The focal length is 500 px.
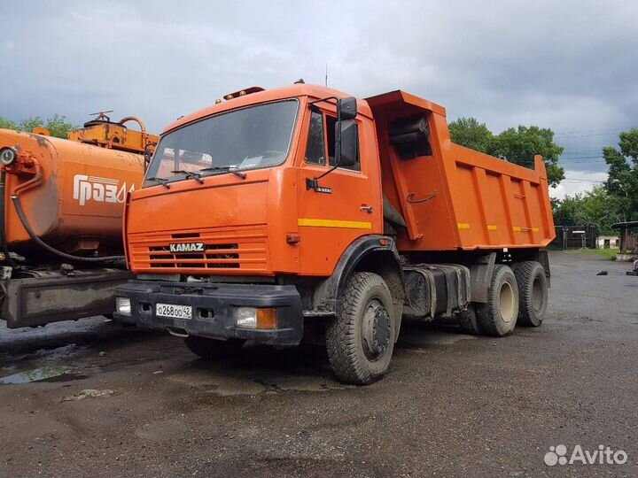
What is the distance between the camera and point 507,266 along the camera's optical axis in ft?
25.5

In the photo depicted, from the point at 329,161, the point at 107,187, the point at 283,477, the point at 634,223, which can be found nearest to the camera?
the point at 283,477

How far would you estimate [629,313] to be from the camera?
9.79 metres

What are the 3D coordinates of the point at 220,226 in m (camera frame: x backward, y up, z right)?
(-4.20, 0.11, -0.82)

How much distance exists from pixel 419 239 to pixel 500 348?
1.80 meters

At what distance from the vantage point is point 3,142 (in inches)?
223

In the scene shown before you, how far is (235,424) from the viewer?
372cm

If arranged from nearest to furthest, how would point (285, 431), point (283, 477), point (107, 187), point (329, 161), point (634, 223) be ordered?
1. point (283, 477)
2. point (285, 431)
3. point (329, 161)
4. point (107, 187)
5. point (634, 223)

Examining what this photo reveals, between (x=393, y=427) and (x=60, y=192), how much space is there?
14.5ft

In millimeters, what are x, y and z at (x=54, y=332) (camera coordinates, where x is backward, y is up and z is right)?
(-7699, -1426, -4036)

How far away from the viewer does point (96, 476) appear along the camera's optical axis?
2934mm

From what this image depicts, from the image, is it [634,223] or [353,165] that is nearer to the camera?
[353,165]

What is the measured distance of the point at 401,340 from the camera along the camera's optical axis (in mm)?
7121

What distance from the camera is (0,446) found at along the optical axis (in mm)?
3383

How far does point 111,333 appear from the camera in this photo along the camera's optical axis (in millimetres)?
7688

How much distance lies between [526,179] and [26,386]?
7715 millimetres

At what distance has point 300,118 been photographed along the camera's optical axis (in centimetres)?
438

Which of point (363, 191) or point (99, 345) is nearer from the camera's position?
point (363, 191)

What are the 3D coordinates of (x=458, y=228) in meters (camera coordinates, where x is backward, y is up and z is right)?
(-6.36, 0.13, 1.76)

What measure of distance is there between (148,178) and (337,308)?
239cm

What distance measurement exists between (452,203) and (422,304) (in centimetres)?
137

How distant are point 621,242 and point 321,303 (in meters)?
32.6

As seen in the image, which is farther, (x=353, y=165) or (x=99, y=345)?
(x=99, y=345)
